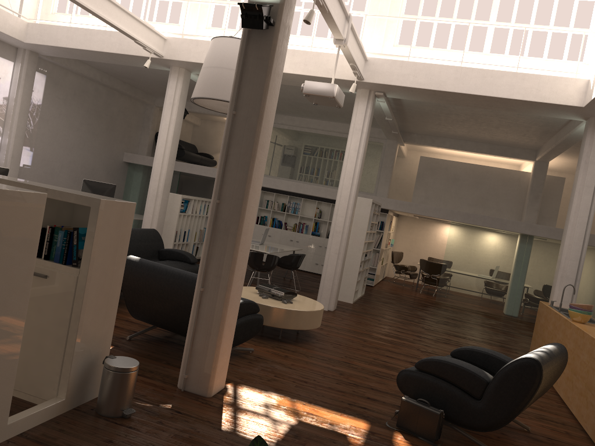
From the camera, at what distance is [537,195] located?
642 inches

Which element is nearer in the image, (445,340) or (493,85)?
(493,85)

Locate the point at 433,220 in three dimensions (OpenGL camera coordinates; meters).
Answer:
(5.33, 0.08, -20.23)

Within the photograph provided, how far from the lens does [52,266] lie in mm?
4585

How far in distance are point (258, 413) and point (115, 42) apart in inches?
404

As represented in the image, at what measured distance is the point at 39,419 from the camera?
13.9 feet

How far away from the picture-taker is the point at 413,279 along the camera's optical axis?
19.4 m

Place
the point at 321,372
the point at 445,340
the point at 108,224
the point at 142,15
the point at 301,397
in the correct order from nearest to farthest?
1. the point at 108,224
2. the point at 301,397
3. the point at 321,372
4. the point at 445,340
5. the point at 142,15

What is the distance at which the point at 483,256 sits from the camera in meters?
16.3

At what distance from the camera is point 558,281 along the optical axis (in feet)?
33.9

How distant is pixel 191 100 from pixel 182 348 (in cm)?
439

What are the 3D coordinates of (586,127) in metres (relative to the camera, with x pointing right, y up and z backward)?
(5.85, 1.94, -10.43)

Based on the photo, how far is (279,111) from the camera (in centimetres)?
1812

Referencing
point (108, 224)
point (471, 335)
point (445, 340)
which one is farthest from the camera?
point (471, 335)

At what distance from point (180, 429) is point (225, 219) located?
6.80 feet

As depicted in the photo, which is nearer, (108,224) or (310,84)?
(108,224)

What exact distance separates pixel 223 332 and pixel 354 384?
7.39 feet

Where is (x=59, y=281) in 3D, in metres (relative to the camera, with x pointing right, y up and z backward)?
(-2.10, -0.52, -4.55)

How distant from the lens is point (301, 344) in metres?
8.27

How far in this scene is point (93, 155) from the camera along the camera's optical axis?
1778 centimetres

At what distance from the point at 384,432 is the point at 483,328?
335 inches

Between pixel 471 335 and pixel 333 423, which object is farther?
pixel 471 335

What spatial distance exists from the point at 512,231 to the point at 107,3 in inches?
493
